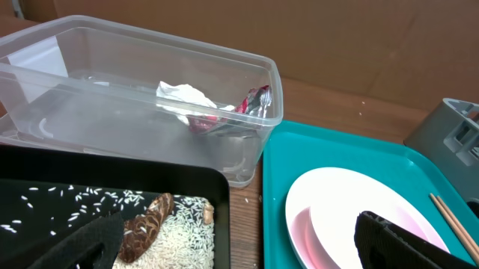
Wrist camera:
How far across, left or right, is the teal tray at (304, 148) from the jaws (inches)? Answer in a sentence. To line the gripper up with the teal tray at (304, 148), it needs to move 4.1 in right.
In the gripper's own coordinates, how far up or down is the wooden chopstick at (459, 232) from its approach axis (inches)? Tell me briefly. Move 7.1 in down.
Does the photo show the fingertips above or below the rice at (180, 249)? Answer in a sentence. The fingertips appear above the rice at (180, 249) in the photo.
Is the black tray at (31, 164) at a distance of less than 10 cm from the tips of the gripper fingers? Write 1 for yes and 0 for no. 0
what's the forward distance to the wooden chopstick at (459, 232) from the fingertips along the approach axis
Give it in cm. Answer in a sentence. Counting only the direction the gripper points, the wooden chopstick at (459, 232) is ahead of the jaw tips by 15.7 cm.
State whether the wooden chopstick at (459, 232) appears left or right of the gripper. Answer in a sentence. To line up with the wooden chopstick at (459, 232), the gripper must shift right.
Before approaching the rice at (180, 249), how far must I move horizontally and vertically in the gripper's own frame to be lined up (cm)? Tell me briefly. The gripper should go 5.5 cm left and 12.3 cm down.
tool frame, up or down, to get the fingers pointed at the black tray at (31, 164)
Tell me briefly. It's down in the gripper's frame.
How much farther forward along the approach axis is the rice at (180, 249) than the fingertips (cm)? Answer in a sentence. Projected onto the approach axis, the distance from the fingertips to the rice at (180, 249) comes to 8.5 cm.
